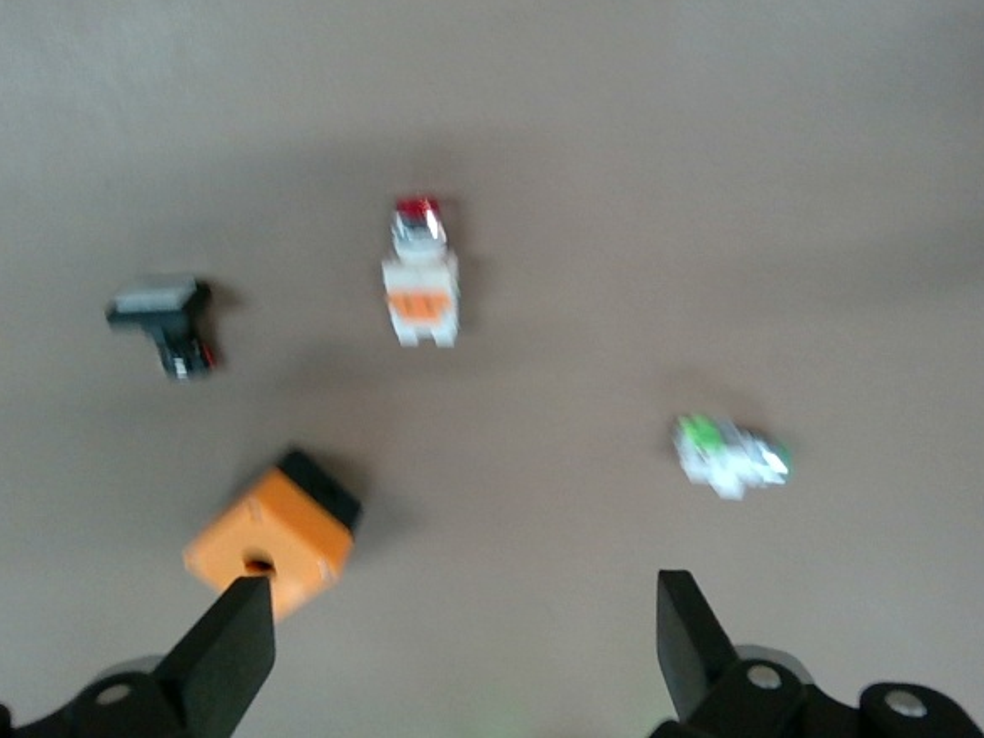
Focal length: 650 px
(1) how far away is the orange box near (290, 528) from the camera in this shot
Solution: 0.399m
